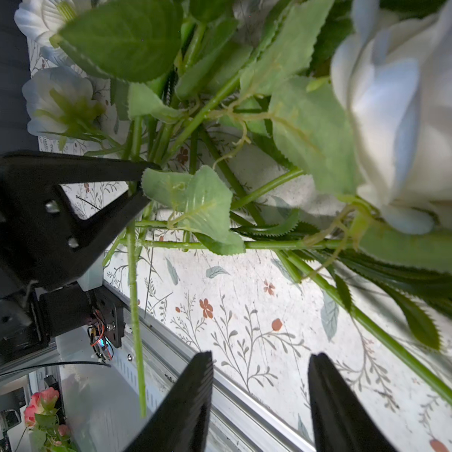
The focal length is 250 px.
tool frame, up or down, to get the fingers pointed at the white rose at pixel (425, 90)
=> up
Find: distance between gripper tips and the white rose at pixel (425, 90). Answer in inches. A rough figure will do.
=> 4 in
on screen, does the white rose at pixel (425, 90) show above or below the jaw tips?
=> above
